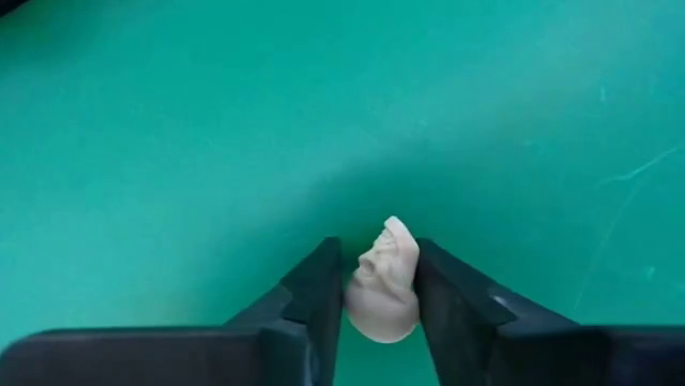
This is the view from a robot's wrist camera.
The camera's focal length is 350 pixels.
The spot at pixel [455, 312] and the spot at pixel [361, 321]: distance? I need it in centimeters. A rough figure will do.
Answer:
3
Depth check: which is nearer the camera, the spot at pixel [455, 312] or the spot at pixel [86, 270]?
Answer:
spot at pixel [455, 312]
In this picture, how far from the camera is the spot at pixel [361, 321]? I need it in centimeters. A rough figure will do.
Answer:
9
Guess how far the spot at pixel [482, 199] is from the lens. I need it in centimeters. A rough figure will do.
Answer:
10
